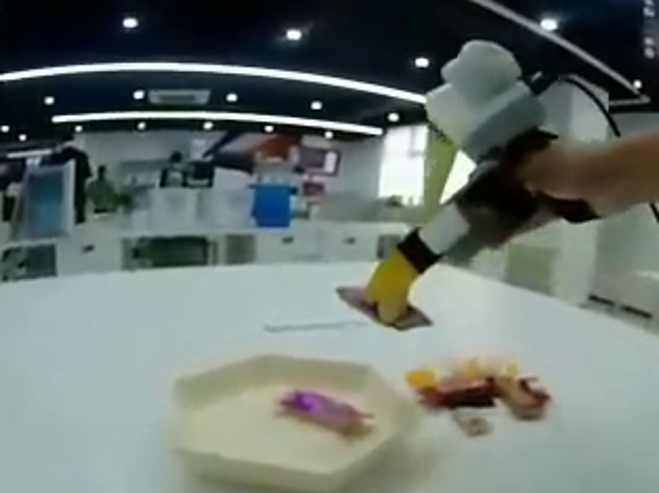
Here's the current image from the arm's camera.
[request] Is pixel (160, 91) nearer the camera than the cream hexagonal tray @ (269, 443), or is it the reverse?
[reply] Looking at pixel (160, 91) and the cream hexagonal tray @ (269, 443), what sits nearer the lens is the cream hexagonal tray @ (269, 443).
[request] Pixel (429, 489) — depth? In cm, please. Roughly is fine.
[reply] The camera is separated from pixel (429, 489) by 27 centimetres.
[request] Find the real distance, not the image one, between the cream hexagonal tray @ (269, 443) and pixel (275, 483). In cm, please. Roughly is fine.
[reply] Taking depth into account, the cream hexagonal tray @ (269, 443) and pixel (275, 483) are 7 centimetres apart.
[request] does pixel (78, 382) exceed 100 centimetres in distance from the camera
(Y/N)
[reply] N
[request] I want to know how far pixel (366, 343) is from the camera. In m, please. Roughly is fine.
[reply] Seen from the camera, pixel (366, 343) lies at a depth of 0.61 metres.
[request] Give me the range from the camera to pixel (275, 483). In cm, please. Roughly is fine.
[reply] Measured from the camera, pixel (275, 483) is 26 centimetres away.
